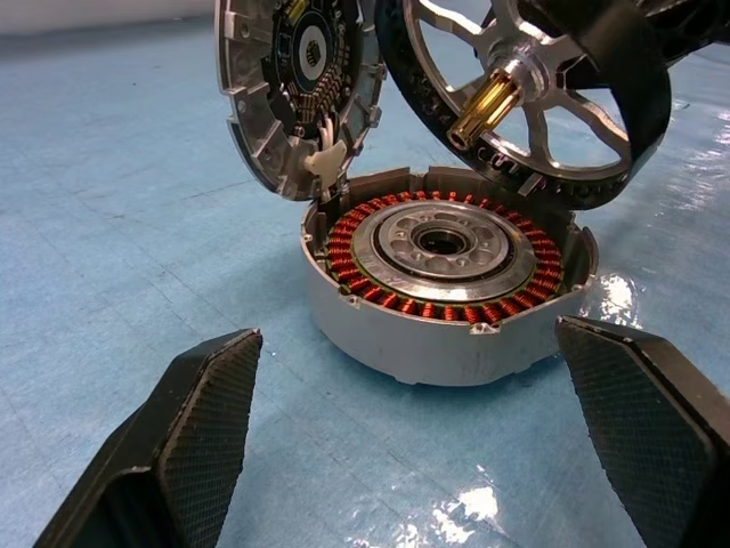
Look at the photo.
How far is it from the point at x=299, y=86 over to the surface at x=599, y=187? 9.5 cm
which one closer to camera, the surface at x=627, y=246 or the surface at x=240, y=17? The nearer one is the surface at x=240, y=17.
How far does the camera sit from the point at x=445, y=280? It's roughly 13.0 cm from the lens.
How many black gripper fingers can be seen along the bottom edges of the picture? There are two black gripper fingers.
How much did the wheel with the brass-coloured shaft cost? Can't tell from the photo.
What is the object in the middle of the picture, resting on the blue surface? It is an opened electric motor in a round grey casing.
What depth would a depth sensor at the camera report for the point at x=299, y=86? Looks like 13.2 cm.
